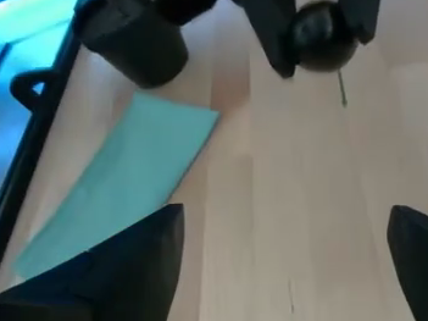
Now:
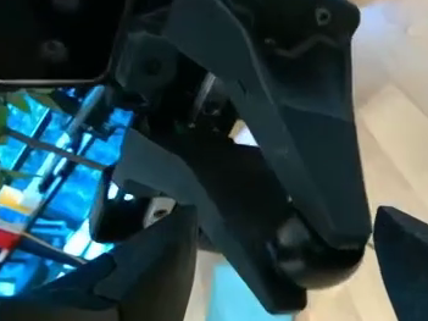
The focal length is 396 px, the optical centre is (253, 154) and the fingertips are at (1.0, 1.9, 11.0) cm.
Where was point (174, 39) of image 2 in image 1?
out of view
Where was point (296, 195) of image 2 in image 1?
out of view
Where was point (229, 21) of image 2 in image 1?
out of view
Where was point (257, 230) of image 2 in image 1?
[280, 10]
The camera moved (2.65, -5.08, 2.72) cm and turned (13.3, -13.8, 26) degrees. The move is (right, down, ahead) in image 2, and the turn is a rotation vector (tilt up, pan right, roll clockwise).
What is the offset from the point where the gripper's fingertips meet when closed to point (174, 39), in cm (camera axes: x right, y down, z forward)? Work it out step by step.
Same point in image 1: out of view, so can't triangulate
Depth ≈ 11.8 cm
Right of the camera = (x − centre x) × depth ÷ focal length = (174 − 253) × 11.8 ÷ 396 = -2.4 cm
Down from the camera = (y − centre y) × depth ÷ focal length = (39 − 154) × 11.8 ÷ 396 = -3.4 cm
Offset = (right, down, depth) − fingertips = (-2.4, -3.4, 11.8) − (1.0, 1.9, 11.0) = (-3.4, -5.3, 0.8) cm
Between the fingers? no
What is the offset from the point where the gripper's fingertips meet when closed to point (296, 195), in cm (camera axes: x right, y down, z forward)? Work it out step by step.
Same point in image 1: out of view, so can't triangulate
Depth ≈ 9.8 cm
Right of the camera = (x − centre x) × depth ÷ focal length = (296 − 253) × 9.8 ÷ 396 = 1.1 cm
Down from the camera = (y − centre y) × depth ÷ focal length = (195 − 154) × 9.8 ÷ 396 = 1.0 cm
Offset = (right, down, depth) − fingertips = (1.1, 1.0, 9.8) − (1.0, 1.9, 11.0) = (0.1, -0.9, -1.2) cm
Between the fingers? maybe
